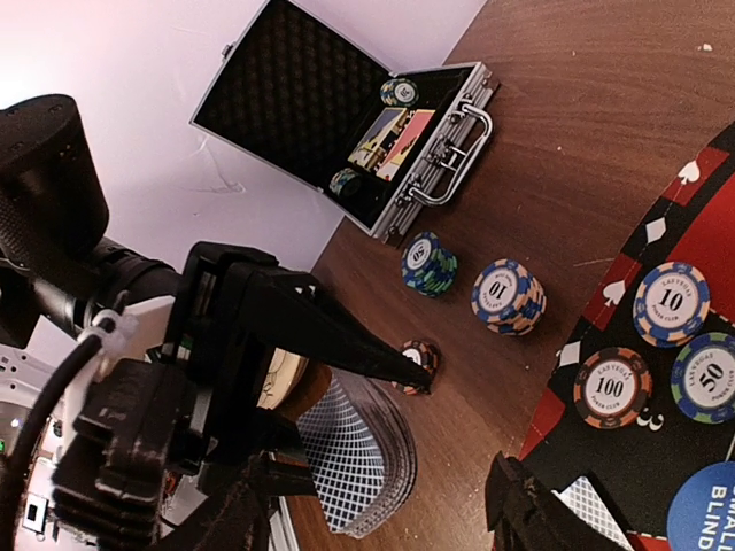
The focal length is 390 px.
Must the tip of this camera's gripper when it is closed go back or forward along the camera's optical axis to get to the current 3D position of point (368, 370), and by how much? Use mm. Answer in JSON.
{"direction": "forward", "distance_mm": 48}

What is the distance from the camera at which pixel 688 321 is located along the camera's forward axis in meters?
0.138

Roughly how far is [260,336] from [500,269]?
0.153m

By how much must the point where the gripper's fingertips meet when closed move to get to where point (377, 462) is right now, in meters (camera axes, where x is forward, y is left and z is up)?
(0.022, 0.000, -0.006)

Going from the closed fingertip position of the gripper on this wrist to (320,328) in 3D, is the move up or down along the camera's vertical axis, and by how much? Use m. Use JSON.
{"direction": "up", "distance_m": 0.035}

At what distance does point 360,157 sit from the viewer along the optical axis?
18.93 inches

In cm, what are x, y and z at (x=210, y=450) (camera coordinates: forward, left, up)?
(14.3, 6.8, -7.5)

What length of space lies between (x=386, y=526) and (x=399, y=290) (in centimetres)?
20.0

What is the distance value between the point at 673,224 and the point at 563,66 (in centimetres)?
19.6

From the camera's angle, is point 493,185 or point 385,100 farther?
point 385,100

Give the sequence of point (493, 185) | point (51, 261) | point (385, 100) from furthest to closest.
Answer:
point (385, 100) > point (493, 185) > point (51, 261)

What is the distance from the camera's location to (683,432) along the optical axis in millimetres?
124

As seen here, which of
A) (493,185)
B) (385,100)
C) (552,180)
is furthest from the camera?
(385,100)

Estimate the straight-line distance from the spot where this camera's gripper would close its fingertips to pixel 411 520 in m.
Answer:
0.177

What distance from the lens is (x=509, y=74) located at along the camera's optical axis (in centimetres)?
34.3

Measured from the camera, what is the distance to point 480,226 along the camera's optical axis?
0.297 metres

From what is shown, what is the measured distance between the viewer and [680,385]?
0.427ft

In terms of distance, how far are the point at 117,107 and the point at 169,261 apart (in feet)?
0.765

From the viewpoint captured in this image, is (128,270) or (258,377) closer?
(128,270)

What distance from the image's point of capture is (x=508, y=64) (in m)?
0.351

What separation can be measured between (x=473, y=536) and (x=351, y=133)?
0.488 m

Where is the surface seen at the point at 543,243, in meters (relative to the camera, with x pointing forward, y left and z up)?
(0.239, -0.112, 0.018)

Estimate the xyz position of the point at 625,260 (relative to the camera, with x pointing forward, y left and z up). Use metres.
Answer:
(0.184, -0.139, 0.007)

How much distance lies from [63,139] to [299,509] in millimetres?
360

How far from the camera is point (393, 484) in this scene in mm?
112

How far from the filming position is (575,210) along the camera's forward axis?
22.7 centimetres

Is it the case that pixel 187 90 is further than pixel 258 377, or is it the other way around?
pixel 187 90
